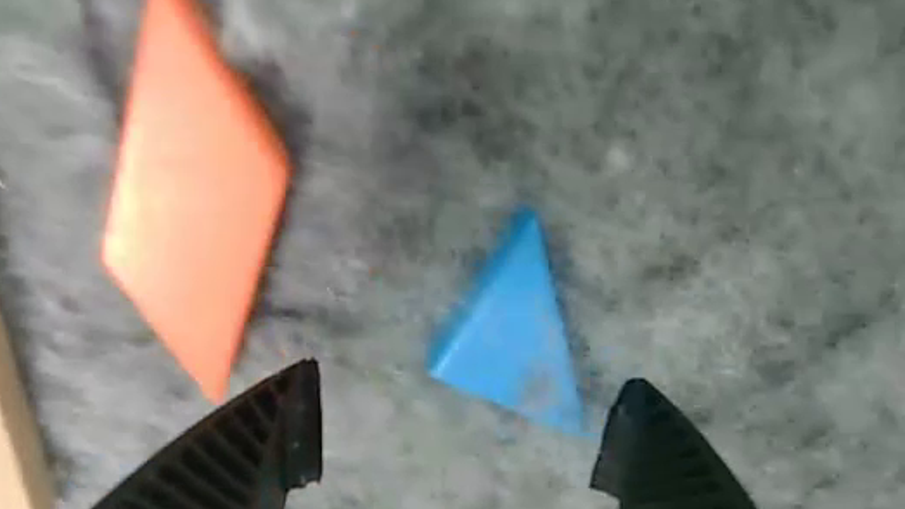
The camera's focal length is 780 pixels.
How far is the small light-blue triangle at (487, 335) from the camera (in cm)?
14.1
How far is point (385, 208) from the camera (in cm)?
13.1
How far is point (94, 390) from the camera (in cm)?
15.2
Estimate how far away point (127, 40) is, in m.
0.12
